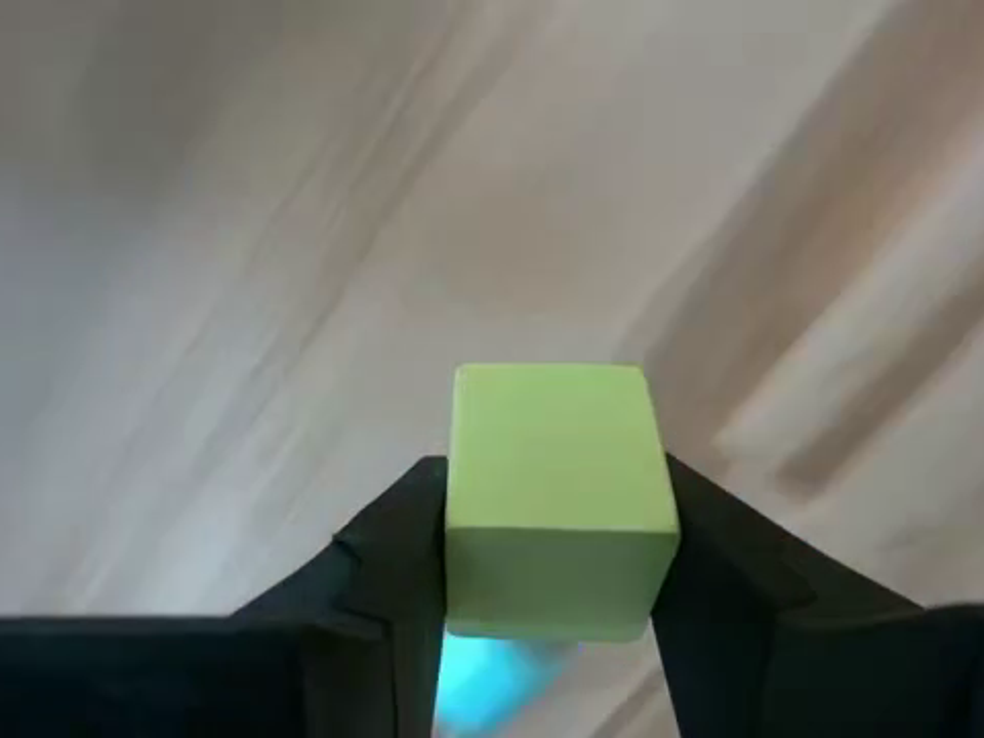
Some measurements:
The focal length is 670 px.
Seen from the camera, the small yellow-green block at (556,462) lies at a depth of 88 mm.
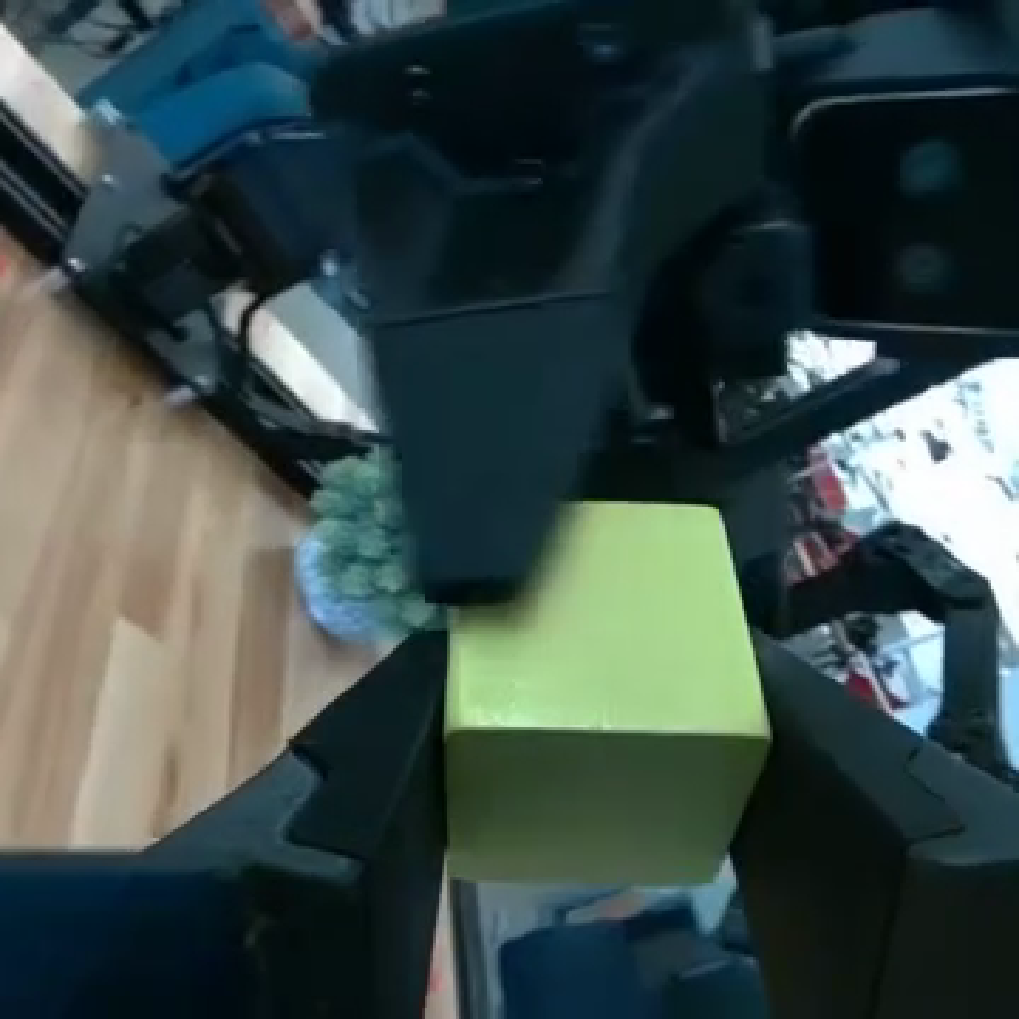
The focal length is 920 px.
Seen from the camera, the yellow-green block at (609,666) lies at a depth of 85 mm.
